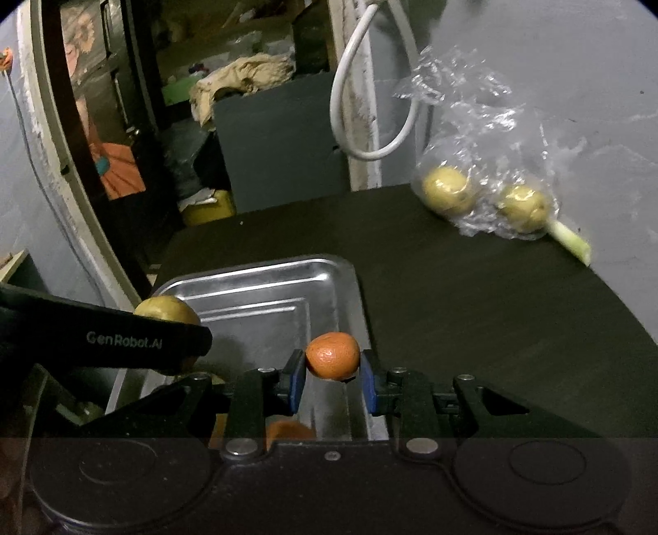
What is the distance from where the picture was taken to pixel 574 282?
0.246 m

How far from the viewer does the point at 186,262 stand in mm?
343

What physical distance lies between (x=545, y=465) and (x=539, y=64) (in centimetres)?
40.4

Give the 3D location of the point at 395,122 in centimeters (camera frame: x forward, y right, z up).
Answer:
(60.9, 14.0, 35.6)

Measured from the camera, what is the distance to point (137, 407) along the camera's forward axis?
67 mm

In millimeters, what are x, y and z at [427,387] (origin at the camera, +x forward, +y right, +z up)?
(86, 29, -32)

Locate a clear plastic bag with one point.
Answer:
(485,136)

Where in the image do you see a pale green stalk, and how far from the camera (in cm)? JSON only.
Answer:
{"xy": [572, 243], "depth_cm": 26.9}

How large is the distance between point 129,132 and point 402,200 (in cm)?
140.6

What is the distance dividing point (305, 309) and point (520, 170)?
0.276 metres

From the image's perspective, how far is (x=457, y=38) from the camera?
352mm

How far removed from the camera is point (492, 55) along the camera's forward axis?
0.300 meters

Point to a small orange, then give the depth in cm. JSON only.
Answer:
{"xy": [332, 356], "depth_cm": 14.4}

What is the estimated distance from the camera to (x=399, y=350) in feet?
0.729

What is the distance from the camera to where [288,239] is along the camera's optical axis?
0.351 metres

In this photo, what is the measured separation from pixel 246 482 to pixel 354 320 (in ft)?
0.616

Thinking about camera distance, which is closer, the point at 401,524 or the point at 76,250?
the point at 401,524

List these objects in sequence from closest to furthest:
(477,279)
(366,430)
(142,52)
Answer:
1. (366,430)
2. (477,279)
3. (142,52)

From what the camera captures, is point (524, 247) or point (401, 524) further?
point (524, 247)

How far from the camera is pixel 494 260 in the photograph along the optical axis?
28.6cm
